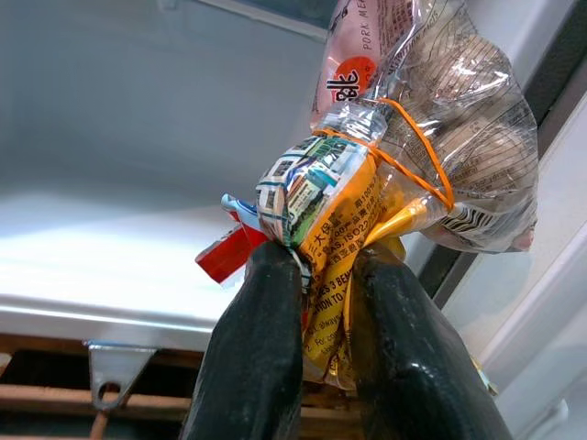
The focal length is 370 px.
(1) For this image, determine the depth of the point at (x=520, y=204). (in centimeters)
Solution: 10.4 cm
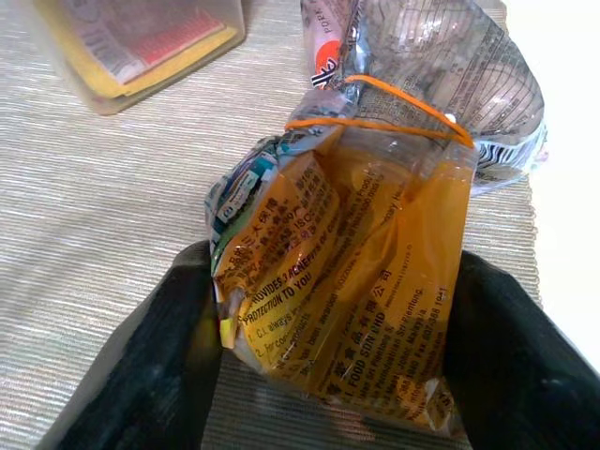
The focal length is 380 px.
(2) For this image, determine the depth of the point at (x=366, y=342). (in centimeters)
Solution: 7.5 cm
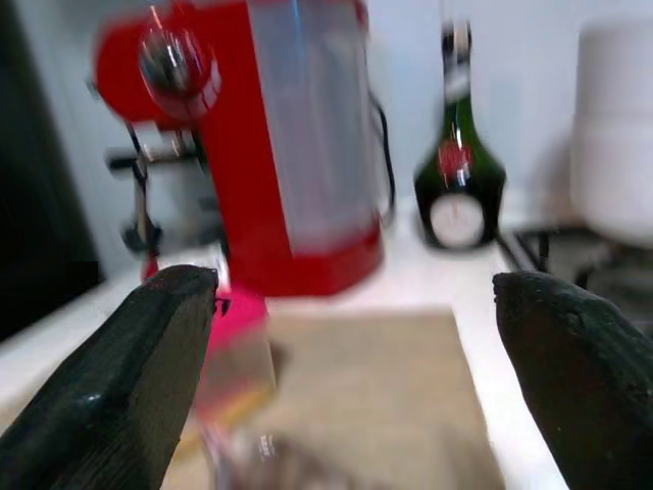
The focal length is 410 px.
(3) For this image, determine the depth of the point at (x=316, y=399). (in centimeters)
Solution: 26.6 cm
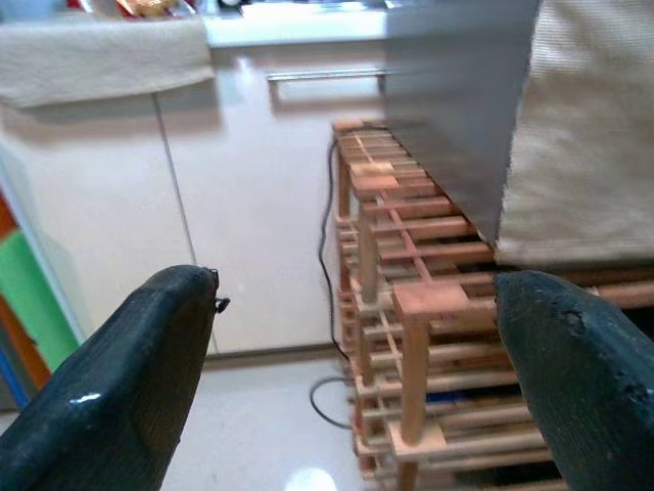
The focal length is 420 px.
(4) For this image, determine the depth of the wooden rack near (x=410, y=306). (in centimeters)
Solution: 30.5 cm
